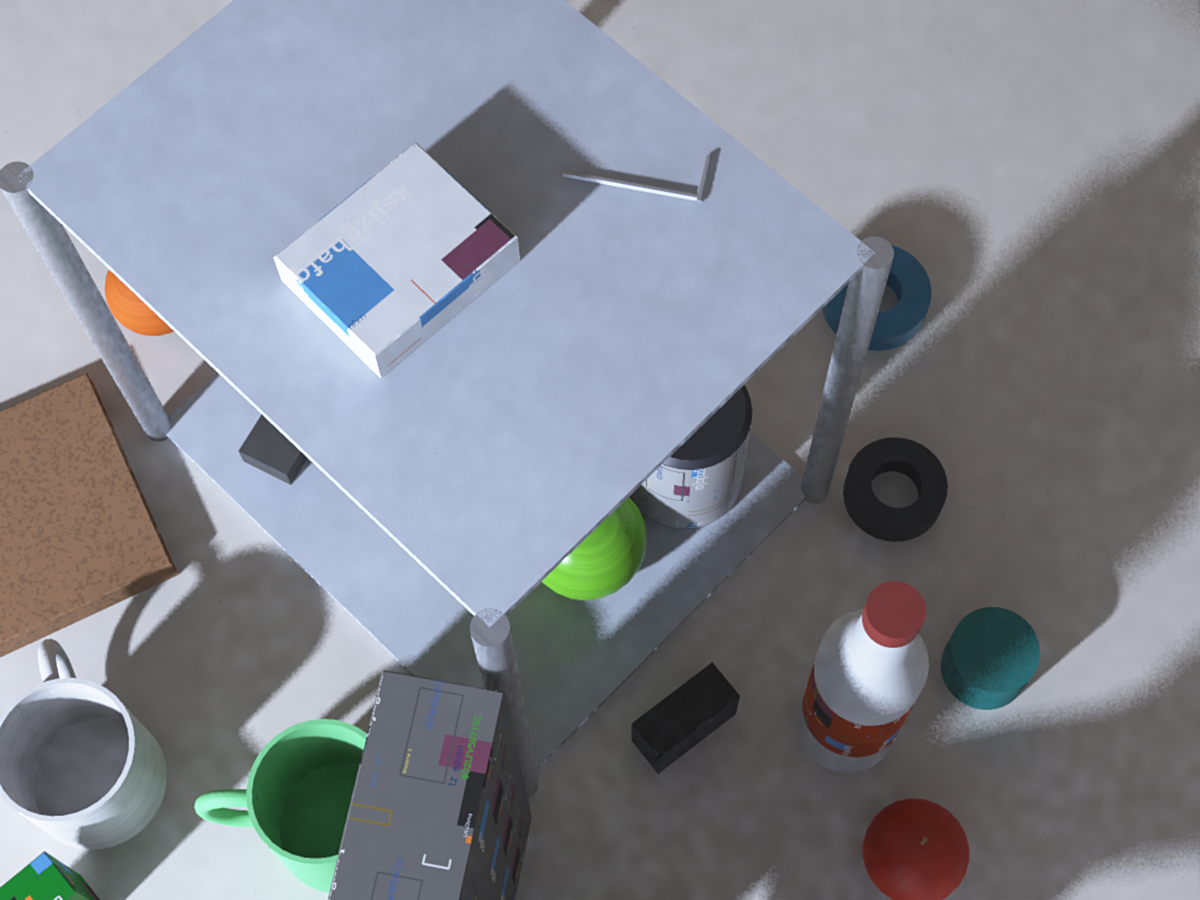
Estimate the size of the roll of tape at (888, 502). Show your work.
True size ≈ 6.8 cm
Edge pixels: (875, 537), (914, 441)
Size in pixels = √((914 − 875)² + (537 − 441)²) = 104 px
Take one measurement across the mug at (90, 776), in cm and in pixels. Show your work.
True size ≈ 11.1 cm
Edge pixels: (11, 703), (144, 827)
Size in pixels = √((144 − 11)² + (827 − 703)²) = 182 px
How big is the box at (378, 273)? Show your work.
True size ≈ 9.3 cm
Edge pixels: (324, 320), (472, 195)
Size in pixels = √((472 − 324)² + (320 − 195)²) = 194 px
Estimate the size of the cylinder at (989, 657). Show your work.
True size ≈ 6.3 cm
Edge pixels: (960, 701), (1018, 615)
Size in pixels = √((1018 − 960)² + (701 − 615)²) = 104 px
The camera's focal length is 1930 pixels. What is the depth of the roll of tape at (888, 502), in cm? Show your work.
Distance from the camera = focal length × true size ÷ size in pixels = 1930 × 6.8 ÷ 104 = 126.2 cm
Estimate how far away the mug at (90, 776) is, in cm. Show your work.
Distance from the camera = focal length × true size ÷ size in pixels = 1930 × 11.1 ÷ 182 = 117.7 cm
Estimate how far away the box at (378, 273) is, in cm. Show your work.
Distance from the camera = focal length × true size ÷ size in pixels = 1930 × 9.3 ÷ 194 = 92.5 cm
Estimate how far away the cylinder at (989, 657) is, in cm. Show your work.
Distance from the camera = focal length × true size ÷ size in pixels = 1930 × 6.3 ÷ 104 = 116.9 cm
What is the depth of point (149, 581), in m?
1.20
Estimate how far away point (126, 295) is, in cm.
123.4
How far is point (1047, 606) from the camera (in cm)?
120.3
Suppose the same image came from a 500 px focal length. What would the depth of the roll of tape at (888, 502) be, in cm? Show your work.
Distance from the camera = focal length × true size ÷ size in pixels = 500 × 6.8 ÷ 104 = 32.7 cm
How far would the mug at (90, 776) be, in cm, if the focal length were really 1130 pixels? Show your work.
Distance from the camera = focal length × true size ÷ size in pixels = 1130 × 11.1 ÷ 182 = 68.9 cm
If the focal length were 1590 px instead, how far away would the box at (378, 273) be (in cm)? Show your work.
Distance from the camera = focal length × true size ÷ size in pixels = 1590 × 9.3 ÷ 194 = 76.2 cm
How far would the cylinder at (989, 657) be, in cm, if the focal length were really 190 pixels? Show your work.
Distance from the camera = focal length × true size ÷ size in pixels = 190 × 6.3 ÷ 104 = 11.5 cm
